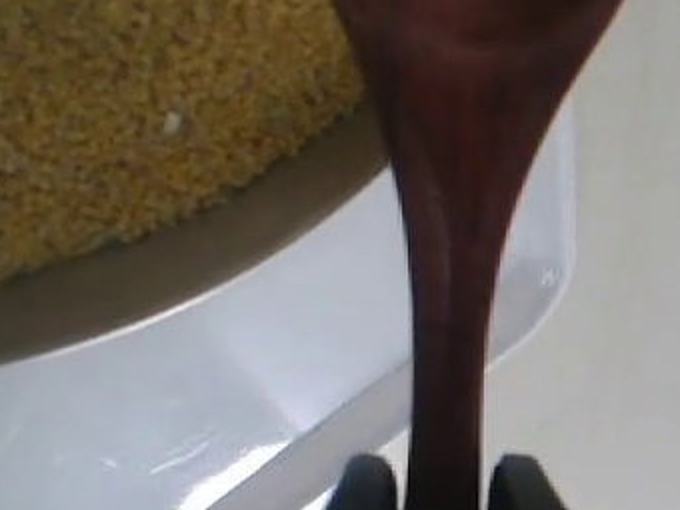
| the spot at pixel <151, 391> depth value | 258 mm |
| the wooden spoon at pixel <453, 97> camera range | 106 mm |
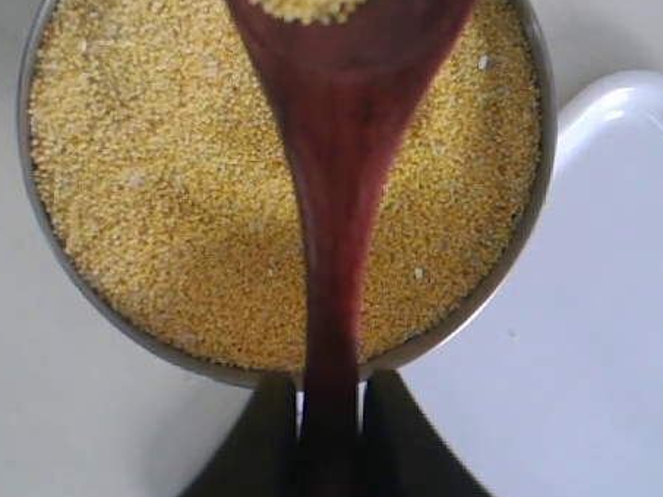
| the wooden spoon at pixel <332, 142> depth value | 106 mm |
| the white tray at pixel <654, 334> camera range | 294 mm |
